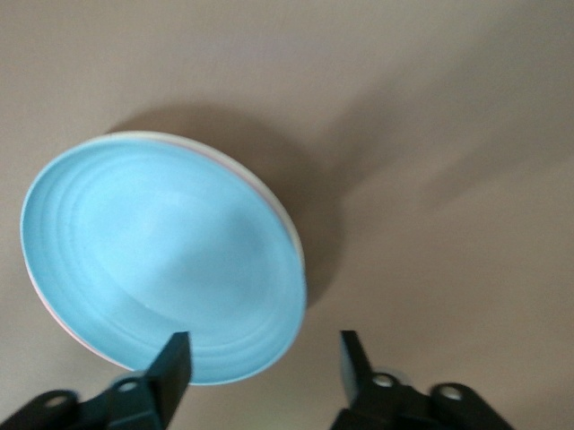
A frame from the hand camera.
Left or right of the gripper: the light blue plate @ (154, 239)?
Left.
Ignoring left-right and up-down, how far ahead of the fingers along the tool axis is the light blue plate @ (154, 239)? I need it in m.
Roughly 0.092 meters.
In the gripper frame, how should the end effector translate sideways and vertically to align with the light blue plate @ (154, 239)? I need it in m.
Left: 0.086 meters and up: 0.033 meters.
